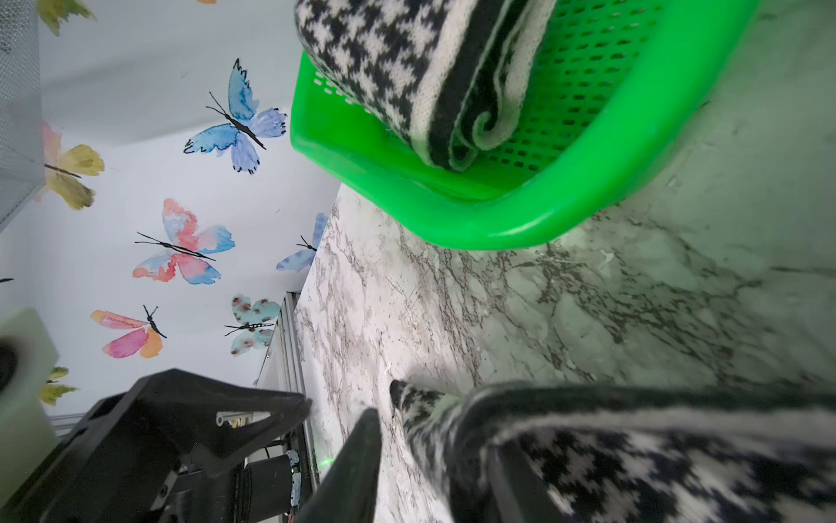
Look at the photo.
### To get to the houndstooth scarf at (433, 62), must the green basket at (596, 138) move right or left in the picture?
Left.

### Depth from the camera, the green basket at (596, 138) as reference: is the houndstooth scarf at (433, 62) farther or closer?
Farther.

